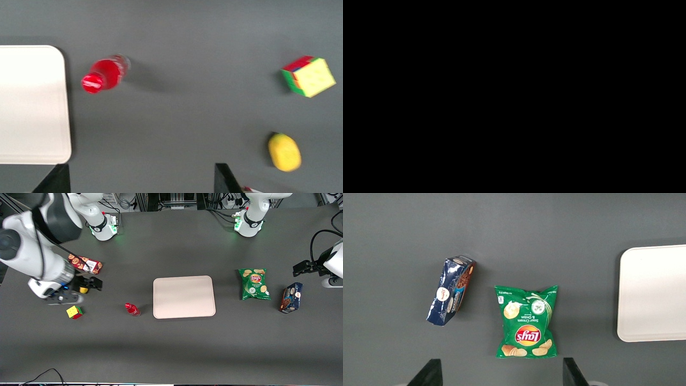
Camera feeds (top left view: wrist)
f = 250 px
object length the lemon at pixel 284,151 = 8.0cm
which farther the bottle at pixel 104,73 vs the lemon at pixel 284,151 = the lemon
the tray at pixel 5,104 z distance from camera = 52.8cm
